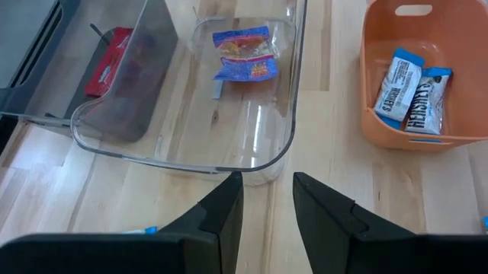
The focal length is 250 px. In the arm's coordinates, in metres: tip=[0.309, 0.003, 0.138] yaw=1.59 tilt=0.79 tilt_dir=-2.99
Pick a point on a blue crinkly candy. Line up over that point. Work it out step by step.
Blue crinkly candy: pixel (244, 52)
Spot straight below the gripper: (276, 220)
Error right in the image ≈ -0.029 m
Error up in the image ≈ 0.199 m
Image right, in the arm's axes = (cos(yaw), sin(yaw)) = (cos(1.59), sin(1.59)) = (-0.019, 1.000)
Image up, in the arm's axes = (-sin(yaw), cos(yaw)) = (-1.000, -0.019)
Move = error right × image right + error up × image up = -0.029 × (-0.019, 1.000) + 0.199 × (-1.000, -0.019) = (-0.198, -0.033) m
New position = tip + move = (0.309, 0.003) + (-0.198, -0.033) = (0.111, -0.030) m
Distance to move = √((-0.198)² + (-0.033)²) = 0.201 m
Lined up to begin with (within 0.02 m)? 0.201 ≥ 0.02, so no
